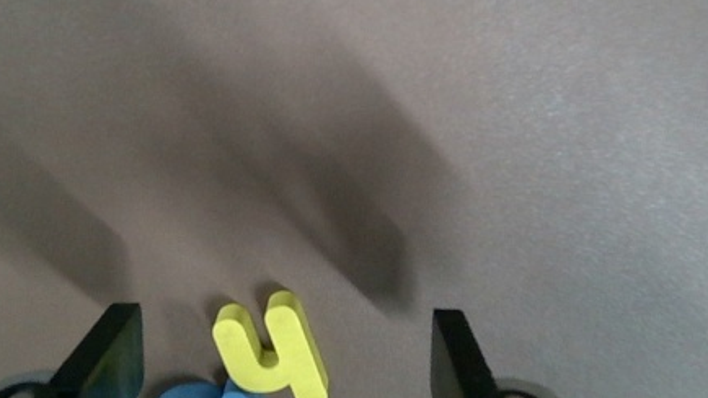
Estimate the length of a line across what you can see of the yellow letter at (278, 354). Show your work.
Actual size ~ 2.4 cm
Opposite edges: (228, 373), (314, 341)
Apparent size = sqrt((314 - 228)**2 + (373 - 341)**2) = 92 px
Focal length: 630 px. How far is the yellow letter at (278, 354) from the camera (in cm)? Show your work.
Distance = focal length * actual size / apparent size = 630 * 2.4 / 92 = 16.4 cm
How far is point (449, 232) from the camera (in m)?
0.162
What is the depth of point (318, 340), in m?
0.171
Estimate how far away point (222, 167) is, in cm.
15.8
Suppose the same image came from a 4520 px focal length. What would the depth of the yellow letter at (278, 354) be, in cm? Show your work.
Distance = focal length * actual size / apparent size = 4520 * 2.4 / 92 = 117.9 cm
